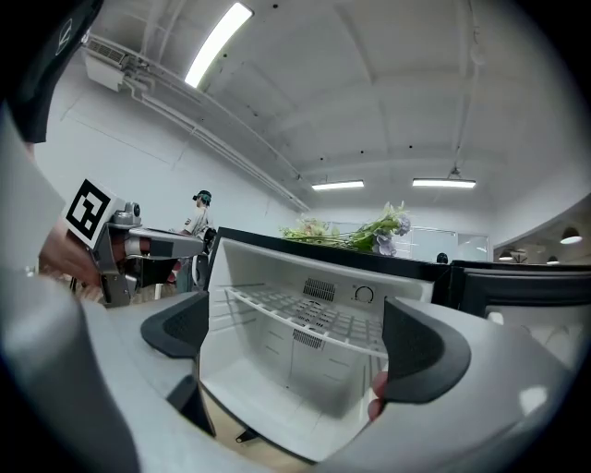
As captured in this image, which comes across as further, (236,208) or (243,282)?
(236,208)

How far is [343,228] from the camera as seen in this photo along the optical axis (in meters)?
4.190

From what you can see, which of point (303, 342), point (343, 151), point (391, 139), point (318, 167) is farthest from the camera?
point (318, 167)

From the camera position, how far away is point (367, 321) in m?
0.278

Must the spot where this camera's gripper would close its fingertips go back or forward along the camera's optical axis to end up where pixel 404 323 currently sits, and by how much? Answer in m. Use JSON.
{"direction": "back", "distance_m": 0.047}

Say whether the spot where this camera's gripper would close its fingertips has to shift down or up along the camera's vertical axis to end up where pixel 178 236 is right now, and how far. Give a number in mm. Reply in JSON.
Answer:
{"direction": "up", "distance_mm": 49}

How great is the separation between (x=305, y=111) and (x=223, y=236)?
3241 millimetres

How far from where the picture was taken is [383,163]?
2.913 meters

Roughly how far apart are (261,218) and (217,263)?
3.717 meters

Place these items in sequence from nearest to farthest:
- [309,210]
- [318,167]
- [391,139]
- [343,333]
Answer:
[343,333] → [391,139] → [318,167] → [309,210]

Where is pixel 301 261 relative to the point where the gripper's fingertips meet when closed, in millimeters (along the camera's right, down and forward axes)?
(16, -11, 92)

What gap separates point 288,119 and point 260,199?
2.148 metres

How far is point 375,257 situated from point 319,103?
3187 millimetres

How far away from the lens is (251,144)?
3.065 m

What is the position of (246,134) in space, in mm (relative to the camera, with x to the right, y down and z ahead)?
(-1161, -2329, 2796)

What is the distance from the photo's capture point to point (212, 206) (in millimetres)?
2782

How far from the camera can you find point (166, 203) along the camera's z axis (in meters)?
2.013

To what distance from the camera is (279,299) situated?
336 millimetres

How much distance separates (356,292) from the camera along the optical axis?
0.333m

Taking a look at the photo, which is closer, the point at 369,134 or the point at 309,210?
the point at 369,134

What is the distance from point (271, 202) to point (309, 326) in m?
4.133

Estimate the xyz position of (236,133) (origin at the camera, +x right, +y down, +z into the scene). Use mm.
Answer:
(-1366, -2329, 2720)

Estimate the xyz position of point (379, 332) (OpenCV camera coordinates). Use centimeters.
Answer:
(17.3, 20.2, 22.3)

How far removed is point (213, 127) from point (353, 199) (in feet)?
13.941

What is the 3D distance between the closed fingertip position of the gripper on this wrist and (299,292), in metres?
0.325

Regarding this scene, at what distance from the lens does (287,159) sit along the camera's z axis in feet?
13.114

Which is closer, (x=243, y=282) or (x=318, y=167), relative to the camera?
(x=243, y=282)
